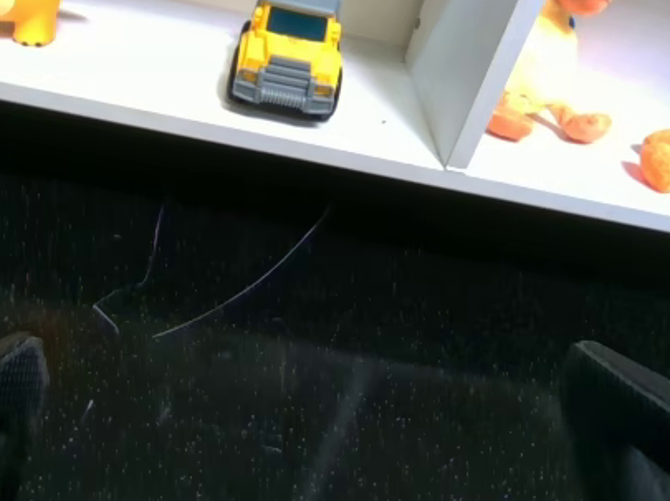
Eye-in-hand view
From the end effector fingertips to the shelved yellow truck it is 22 cm.
